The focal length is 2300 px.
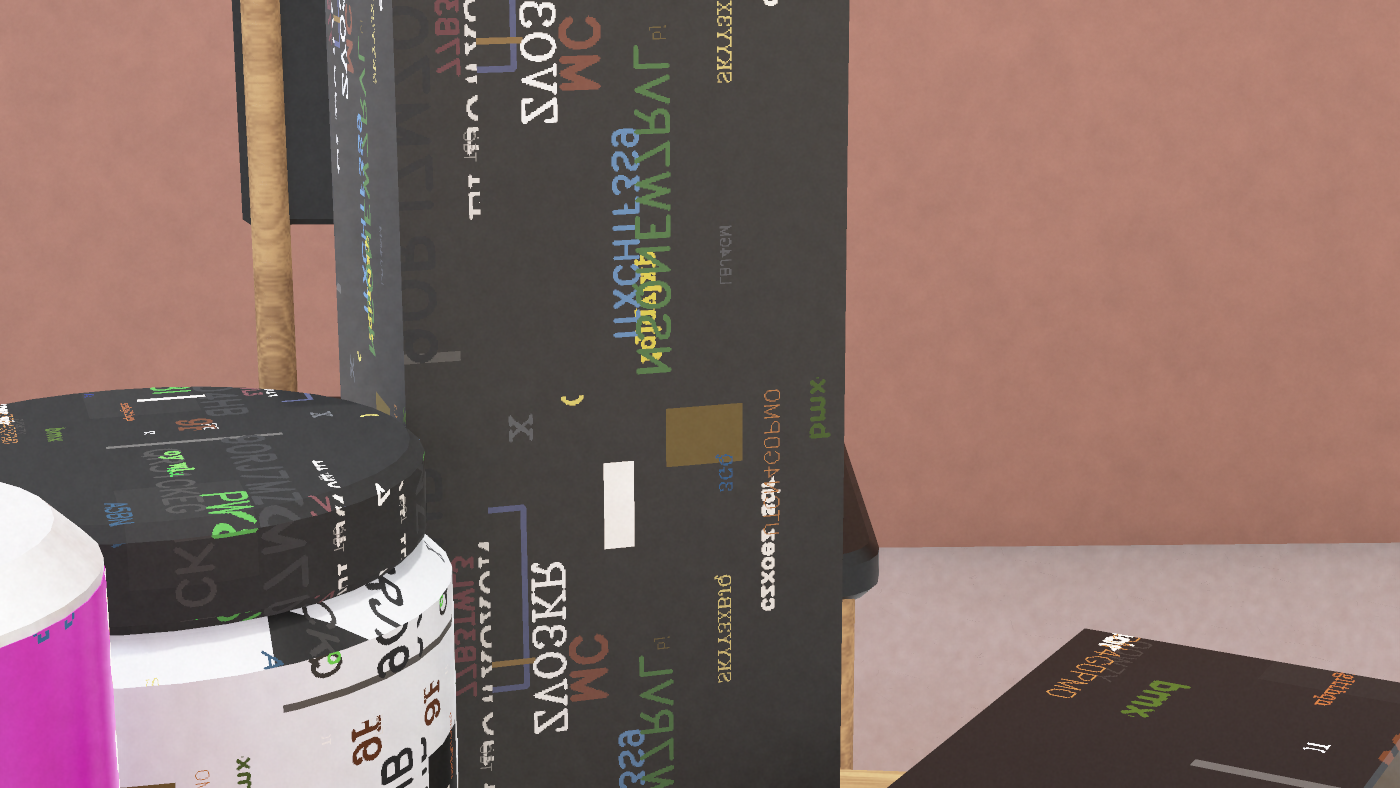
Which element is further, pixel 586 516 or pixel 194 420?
pixel 586 516

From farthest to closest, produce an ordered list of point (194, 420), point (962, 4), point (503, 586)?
point (962, 4), point (503, 586), point (194, 420)

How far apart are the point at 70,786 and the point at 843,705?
3.853ft

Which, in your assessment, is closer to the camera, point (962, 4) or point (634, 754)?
point (634, 754)

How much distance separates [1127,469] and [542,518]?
257.2 centimetres

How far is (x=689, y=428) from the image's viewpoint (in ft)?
1.22

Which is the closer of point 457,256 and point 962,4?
point 457,256

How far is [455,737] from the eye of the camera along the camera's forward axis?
1.118ft

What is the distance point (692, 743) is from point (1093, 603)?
2.35 metres

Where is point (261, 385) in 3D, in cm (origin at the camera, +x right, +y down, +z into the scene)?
(-32.2, -0.6, 169.2)

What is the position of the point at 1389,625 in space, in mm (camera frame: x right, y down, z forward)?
(779, 261, 2599)

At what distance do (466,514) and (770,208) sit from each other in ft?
0.23

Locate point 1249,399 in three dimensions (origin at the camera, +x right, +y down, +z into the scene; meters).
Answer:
(0.682, 0.007, 2.859)

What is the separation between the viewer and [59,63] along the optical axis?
2729mm

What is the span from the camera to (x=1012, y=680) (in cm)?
243.2

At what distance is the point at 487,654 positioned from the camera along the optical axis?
0.37 m

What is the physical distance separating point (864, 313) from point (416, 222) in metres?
2.48

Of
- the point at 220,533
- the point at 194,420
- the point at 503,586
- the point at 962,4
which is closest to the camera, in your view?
the point at 220,533

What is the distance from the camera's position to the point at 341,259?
1.335 feet

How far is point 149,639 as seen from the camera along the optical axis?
0.970 feet

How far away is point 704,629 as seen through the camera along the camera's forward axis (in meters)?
0.38

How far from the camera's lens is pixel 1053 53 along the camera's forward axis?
9.034ft

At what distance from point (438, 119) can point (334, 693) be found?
92 millimetres
